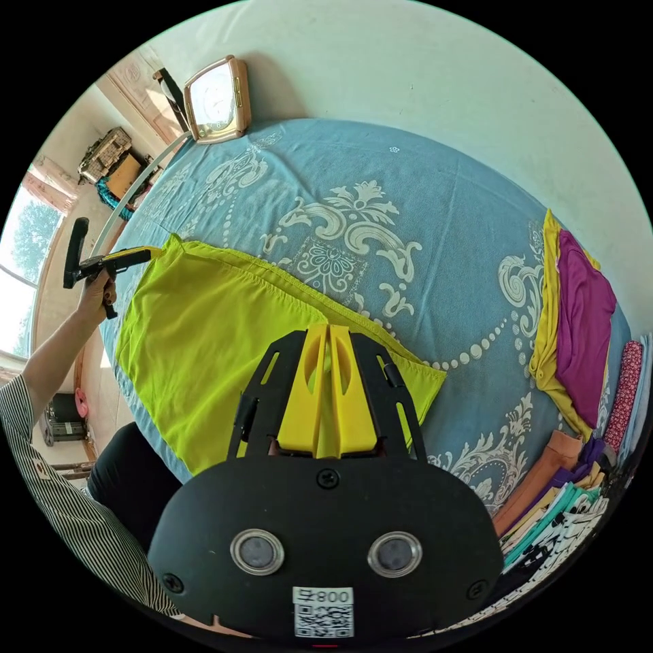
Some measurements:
### What's the depth to the spot at pixel (x=338, y=239)? Tell me briefly.
0.332 meters, roughly.

### The spot at pixel (x=338, y=239) and the spot at pixel (x=406, y=369): distance? Tell me briefly.
Approximately 0.256 meters.

### Find the distance between the spot at pixel (x=174, y=237) and the camera. Tell me briefly.
Its depth is about 0.388 meters.

### Compute the depth of the spot at pixel (x=430, y=344) in camera coordinates. Tell me briefly.
Roughly 0.273 meters.

### how far is it the spot at pixel (x=366, y=261) to the spot at pixel (x=430, y=344)
Tell me briefly.
roughly 0.175 meters

### Any idea how far the spot at pixel (x=415, y=226) is from the spot at pixel (x=174, y=237)? Tell me briefly.
Roughly 0.604 meters in a straight line.

### i need the depth for the spot at pixel (x=415, y=226)
Tell me briefly.
It's roughly 0.309 meters from the lens.

### Tell me if the spot at pixel (x=364, y=479) is nearer to the camera than 0.08 meters. True or false?
True.

